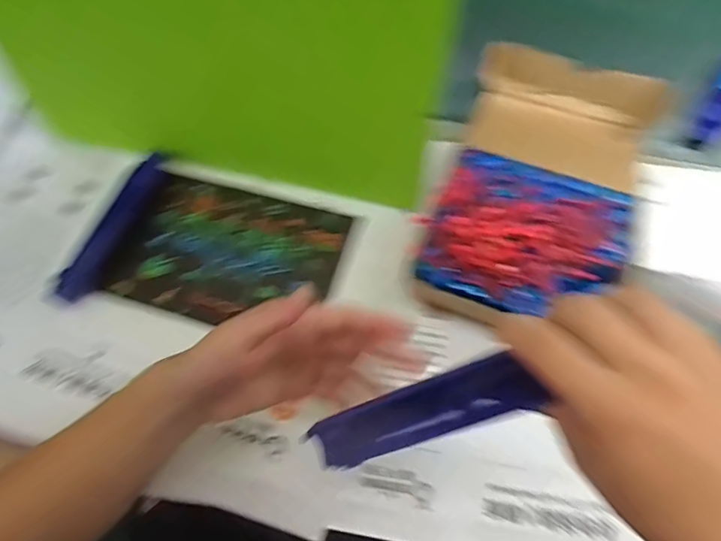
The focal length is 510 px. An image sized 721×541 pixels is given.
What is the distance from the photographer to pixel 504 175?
433 millimetres

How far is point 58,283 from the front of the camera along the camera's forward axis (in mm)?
438

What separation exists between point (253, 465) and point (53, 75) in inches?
26.28

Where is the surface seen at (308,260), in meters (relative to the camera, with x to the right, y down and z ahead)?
(-0.049, -0.009, 0.473)

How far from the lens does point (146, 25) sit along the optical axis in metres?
0.804

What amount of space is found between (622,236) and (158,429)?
14.84 inches

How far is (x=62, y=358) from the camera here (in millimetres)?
418

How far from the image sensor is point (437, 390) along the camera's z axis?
0.884ft

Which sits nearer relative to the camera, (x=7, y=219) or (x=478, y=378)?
(x=478, y=378)

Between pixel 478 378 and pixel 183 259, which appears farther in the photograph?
pixel 183 259

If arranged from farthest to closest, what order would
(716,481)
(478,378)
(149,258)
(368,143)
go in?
(368,143)
(149,258)
(478,378)
(716,481)

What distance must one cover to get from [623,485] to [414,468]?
190 mm

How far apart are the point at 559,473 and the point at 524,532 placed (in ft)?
0.162

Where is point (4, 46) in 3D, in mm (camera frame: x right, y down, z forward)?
(-438, -276, 623)

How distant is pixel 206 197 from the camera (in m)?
0.493

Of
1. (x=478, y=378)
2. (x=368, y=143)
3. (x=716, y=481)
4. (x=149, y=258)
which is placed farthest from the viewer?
(x=368, y=143)

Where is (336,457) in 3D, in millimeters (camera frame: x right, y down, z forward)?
(-13, 104, 281)

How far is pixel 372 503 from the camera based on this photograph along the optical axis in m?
0.376

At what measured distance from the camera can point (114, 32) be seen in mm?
736

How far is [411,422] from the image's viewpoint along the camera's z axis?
27.6 cm

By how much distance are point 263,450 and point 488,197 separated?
0.271m

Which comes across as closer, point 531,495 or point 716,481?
point 716,481

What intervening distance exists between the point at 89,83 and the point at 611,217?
795 mm
